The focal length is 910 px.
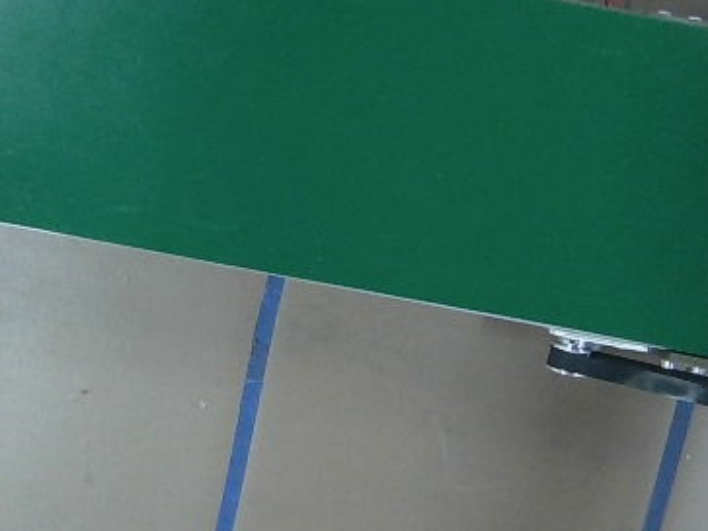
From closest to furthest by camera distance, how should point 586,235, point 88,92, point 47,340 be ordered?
point 88,92, point 586,235, point 47,340

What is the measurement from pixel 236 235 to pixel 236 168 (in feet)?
0.10

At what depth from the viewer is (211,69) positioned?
0.41m

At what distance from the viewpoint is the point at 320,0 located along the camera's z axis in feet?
1.34

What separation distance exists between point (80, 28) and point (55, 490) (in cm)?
26.8

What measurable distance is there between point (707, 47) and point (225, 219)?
23.2 cm

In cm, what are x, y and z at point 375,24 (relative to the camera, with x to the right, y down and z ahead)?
(1.0, -11.0, 41.3)

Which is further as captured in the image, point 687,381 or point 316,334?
point 316,334

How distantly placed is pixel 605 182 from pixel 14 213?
27.7 centimetres

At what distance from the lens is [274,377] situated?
20.17 inches

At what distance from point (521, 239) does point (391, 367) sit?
12.2 centimetres

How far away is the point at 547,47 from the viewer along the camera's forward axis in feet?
1.38

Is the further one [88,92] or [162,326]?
[162,326]

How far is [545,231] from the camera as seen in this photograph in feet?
1.43

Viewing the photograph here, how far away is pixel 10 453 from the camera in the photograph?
0.51 m

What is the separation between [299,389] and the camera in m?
0.51

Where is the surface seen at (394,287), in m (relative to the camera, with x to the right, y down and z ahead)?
(0.019, 0.010, 0.433)

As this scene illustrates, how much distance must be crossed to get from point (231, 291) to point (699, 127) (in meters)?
0.25

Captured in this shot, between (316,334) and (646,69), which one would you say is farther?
(316,334)

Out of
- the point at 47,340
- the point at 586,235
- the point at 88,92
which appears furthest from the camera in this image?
the point at 47,340

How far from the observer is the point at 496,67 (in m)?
0.42

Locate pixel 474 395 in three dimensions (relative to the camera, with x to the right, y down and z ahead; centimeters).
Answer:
(6.7, 7.3, 52.2)

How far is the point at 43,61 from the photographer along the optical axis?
406 millimetres
